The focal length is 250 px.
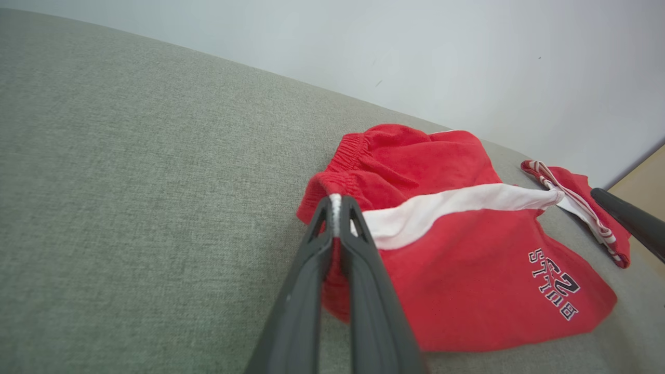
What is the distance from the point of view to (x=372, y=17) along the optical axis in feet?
1.550

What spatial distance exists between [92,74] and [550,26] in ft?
2.708

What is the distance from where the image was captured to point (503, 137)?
728mm

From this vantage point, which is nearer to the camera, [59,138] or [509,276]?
[59,138]

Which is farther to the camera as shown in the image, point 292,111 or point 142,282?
point 292,111

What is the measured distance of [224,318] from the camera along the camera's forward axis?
0.380 feet

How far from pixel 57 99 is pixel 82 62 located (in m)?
0.064

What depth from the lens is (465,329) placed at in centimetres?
14.9

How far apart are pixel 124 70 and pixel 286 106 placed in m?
0.143

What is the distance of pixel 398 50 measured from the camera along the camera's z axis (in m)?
0.521

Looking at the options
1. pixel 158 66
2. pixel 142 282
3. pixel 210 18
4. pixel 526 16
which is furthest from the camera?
pixel 526 16

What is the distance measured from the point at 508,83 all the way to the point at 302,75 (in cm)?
51.8

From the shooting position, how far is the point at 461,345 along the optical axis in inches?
5.72

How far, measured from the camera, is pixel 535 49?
0.561 m

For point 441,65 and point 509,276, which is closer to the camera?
point 509,276

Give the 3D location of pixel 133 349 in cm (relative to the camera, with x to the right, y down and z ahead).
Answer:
(-7.9, 5.9, 9.6)

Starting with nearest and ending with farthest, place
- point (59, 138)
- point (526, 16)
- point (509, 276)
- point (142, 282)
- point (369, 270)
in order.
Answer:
point (369, 270), point (142, 282), point (59, 138), point (509, 276), point (526, 16)

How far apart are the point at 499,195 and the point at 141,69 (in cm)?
32.5

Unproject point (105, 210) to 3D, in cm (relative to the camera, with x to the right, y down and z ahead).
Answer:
(-11.5, 0.5, 12.4)

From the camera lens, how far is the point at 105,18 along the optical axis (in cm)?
38.4

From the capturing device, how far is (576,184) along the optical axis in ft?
1.213

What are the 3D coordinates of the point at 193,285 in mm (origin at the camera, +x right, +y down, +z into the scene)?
(-66, 41, 119)

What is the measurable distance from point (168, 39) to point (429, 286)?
56.1 cm
